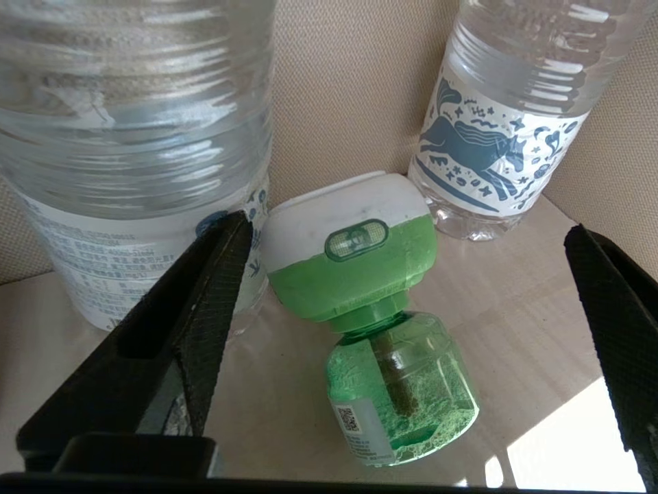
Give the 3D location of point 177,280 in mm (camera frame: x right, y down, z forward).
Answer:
(-31, 7, 96)

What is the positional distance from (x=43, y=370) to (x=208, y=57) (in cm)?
13.5

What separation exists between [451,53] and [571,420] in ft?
0.524

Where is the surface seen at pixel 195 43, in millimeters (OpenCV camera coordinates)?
(-28, -43, 96)

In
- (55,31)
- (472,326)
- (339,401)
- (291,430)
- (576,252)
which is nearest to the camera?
(55,31)

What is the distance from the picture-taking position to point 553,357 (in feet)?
0.608

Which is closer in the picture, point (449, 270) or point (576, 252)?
point (576, 252)

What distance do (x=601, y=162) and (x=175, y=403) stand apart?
0.781 ft

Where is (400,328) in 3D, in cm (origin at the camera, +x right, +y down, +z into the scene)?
(2.3, 2.6, 13.8)

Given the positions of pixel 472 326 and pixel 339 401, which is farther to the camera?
pixel 472 326

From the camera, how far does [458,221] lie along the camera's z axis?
222mm

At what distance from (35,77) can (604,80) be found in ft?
0.623

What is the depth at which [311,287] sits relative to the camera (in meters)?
0.126

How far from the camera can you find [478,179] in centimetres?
19.9

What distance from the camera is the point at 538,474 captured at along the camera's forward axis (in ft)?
0.496

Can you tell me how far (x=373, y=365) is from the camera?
0.133 meters

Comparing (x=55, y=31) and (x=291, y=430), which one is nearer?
(x=55, y=31)

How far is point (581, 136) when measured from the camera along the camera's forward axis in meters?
0.231

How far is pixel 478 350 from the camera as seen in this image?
18.6cm

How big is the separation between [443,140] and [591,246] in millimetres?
111

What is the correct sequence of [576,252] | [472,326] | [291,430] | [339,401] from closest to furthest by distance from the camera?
1. [576,252]
2. [339,401]
3. [291,430]
4. [472,326]

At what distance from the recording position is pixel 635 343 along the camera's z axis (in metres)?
0.083

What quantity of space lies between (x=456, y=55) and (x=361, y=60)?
1.62 inches
